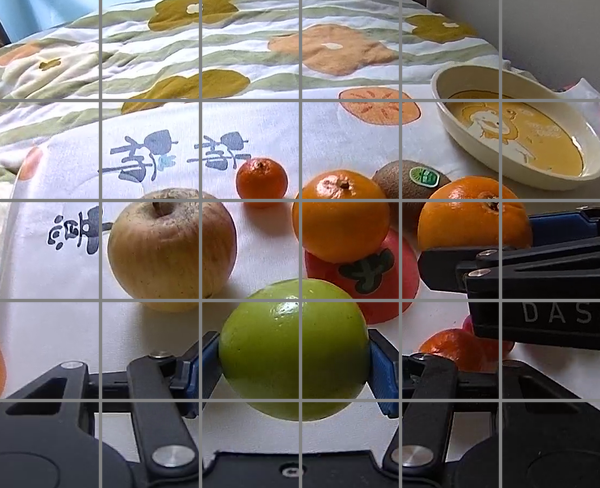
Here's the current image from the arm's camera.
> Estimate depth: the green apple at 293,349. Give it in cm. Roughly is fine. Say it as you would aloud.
twelve centimetres
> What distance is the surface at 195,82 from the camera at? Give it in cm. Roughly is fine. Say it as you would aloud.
seventy-four centimetres
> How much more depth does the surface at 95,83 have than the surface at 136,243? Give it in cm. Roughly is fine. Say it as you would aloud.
fifty-nine centimetres
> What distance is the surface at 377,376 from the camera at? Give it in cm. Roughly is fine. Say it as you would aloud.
twelve centimetres
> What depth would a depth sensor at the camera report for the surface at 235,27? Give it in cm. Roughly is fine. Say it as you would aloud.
ninety-five centimetres
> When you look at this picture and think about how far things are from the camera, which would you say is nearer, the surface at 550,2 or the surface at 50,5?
the surface at 550,2
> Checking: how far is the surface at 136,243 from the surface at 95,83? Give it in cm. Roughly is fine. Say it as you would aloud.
seventy-nine centimetres
